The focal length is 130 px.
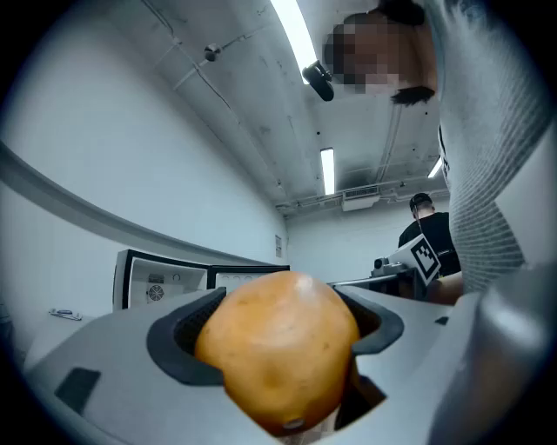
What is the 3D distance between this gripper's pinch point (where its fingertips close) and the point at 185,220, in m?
1.38

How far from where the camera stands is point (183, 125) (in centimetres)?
113.8

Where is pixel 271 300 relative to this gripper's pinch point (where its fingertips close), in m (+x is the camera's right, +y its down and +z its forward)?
(-0.013, -0.010, -0.043)

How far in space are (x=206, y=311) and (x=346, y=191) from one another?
3.39 metres

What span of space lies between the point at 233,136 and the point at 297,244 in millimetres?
2987

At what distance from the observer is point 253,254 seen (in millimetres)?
2141

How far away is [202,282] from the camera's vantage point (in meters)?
0.61

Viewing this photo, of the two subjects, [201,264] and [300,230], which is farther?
[300,230]

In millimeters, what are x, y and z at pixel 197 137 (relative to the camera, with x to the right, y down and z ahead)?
(-1044, -1089, 1360)

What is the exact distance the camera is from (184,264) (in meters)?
0.52

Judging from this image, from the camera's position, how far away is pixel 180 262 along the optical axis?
503 millimetres

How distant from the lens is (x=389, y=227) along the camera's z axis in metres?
2.87

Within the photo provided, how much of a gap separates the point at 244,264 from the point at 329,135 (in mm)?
2712

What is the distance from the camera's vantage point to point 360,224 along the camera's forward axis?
10.464ft

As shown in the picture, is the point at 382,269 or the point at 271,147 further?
the point at 271,147

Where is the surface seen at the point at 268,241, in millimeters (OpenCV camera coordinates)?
(-229, 401, 2738)

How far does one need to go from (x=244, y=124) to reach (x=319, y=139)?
132.9 centimetres

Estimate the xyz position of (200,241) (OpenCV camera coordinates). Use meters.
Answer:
(-0.832, 0.201, 1.264)

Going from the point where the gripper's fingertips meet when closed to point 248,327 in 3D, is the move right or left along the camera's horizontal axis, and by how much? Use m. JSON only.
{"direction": "left", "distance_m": 0.023}

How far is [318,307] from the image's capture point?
63mm

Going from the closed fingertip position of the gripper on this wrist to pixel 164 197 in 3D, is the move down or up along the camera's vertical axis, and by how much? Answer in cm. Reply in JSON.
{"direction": "up", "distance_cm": 27.4}

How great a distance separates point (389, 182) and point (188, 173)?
385.6cm

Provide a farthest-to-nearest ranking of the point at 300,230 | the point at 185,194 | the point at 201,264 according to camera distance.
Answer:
the point at 300,230, the point at 185,194, the point at 201,264

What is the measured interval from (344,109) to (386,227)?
9.677 feet

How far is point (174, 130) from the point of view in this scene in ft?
3.39

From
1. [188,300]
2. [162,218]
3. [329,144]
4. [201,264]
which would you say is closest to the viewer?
[188,300]

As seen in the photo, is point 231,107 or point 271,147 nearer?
point 231,107
